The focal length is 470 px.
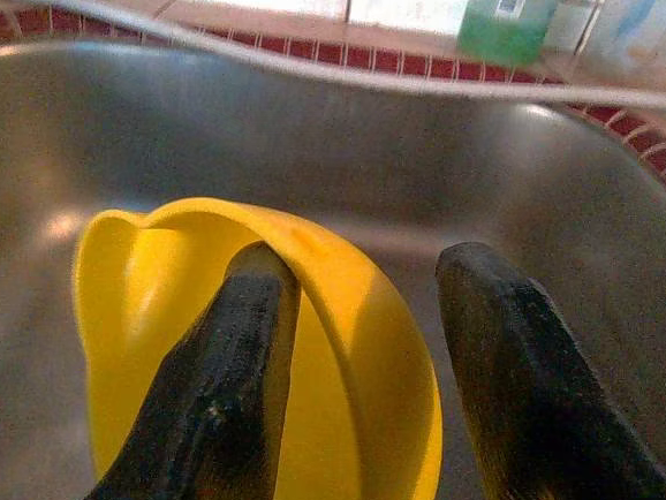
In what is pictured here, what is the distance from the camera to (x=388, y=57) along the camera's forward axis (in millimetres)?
304

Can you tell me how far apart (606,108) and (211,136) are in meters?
0.25

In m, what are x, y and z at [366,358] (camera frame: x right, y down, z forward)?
(0.006, 0.020, 0.085)

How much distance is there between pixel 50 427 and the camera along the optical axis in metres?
0.23

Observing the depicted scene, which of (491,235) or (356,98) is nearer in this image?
(356,98)

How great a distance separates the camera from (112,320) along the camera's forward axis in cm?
15.9

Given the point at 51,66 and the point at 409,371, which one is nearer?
the point at 409,371

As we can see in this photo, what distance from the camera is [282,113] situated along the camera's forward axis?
295 millimetres

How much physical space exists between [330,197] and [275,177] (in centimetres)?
4.1

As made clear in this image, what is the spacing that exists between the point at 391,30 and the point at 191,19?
14.5 cm

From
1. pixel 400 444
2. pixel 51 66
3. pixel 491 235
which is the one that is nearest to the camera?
pixel 400 444

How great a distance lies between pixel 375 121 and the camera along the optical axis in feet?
0.98

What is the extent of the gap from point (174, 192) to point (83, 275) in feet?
0.60

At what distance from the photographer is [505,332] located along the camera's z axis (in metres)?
0.07

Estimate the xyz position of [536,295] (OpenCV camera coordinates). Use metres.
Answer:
(0.032, 0.007, 0.074)

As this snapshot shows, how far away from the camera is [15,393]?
0.784ft

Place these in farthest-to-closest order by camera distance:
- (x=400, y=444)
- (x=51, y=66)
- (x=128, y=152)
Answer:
(x=128, y=152) > (x=51, y=66) > (x=400, y=444)

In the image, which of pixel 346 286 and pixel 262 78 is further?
pixel 262 78

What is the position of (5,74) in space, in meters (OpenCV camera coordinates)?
(-0.187, -0.100, 0.254)

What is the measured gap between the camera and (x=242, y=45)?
11.04 inches

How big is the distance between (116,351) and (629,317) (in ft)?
0.85

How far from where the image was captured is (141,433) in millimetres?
57

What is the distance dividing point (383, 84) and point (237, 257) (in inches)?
8.90
